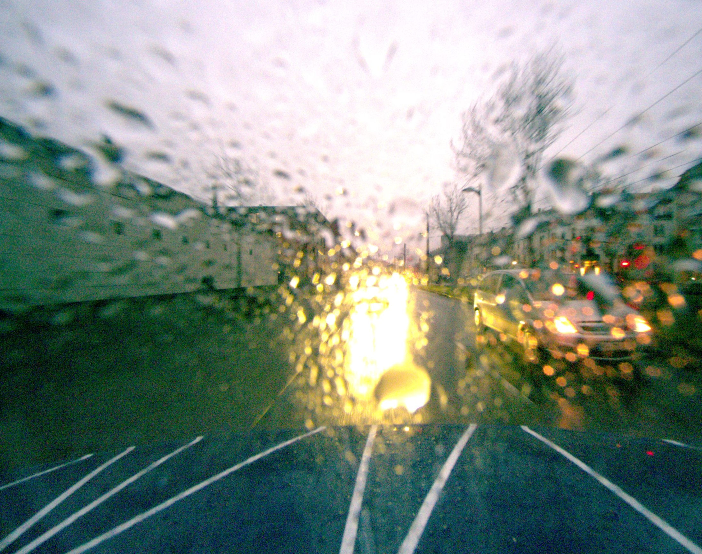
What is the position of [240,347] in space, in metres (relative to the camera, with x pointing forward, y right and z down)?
(6.89, -2.47, 1.61)

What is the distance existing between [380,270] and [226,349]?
900 centimetres

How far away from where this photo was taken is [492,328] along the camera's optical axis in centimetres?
630

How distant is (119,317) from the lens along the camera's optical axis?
1120 cm

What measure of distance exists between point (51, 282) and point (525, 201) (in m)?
17.9

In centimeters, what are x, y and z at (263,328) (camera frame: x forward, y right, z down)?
(922, -261, 160)

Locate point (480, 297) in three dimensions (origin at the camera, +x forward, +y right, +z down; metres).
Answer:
(7.12, 3.34, 0.51)

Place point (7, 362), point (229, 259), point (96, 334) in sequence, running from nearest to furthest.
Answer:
point (7, 362)
point (96, 334)
point (229, 259)

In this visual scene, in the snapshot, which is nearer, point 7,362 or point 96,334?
point 7,362

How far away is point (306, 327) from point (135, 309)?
8483 mm

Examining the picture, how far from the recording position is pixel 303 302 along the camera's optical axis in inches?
687

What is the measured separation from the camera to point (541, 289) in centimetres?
624

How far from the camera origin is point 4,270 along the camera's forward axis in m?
10.6

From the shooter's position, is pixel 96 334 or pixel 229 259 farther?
pixel 229 259

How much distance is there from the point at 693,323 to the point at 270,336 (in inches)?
456

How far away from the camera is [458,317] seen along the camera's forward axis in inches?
421

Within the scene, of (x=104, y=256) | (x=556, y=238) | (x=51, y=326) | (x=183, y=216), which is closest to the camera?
(x=51, y=326)

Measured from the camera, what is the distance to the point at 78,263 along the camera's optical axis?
42.4 ft

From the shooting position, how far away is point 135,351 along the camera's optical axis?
6538mm

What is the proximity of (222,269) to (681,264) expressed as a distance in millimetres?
52174

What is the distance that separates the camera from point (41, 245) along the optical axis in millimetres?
11595

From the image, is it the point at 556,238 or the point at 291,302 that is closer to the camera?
the point at 291,302

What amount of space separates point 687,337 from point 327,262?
6498 centimetres
